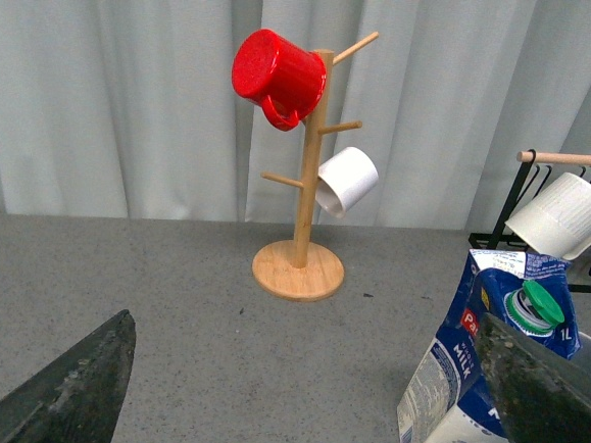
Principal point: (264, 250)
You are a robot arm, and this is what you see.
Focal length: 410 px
How is the cup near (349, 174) positioned relative to the camera? Give its x, y, z in centimeters, where the axes are x right, y down, z forward.
Answer: 10.6, -9.6, 50.6
Locate the wooden mug tree in 3D relative to the camera. Output x, y, z in centimeters, where the axes are x right, y down, z forward.
Answer: 4.7, 2.6, 57.6
Locate the red mug in 3D relative to the camera. Output x, y, z in centimeters, where the axes are x right, y down, z forward.
Answer: 1.4, -16.3, 37.8
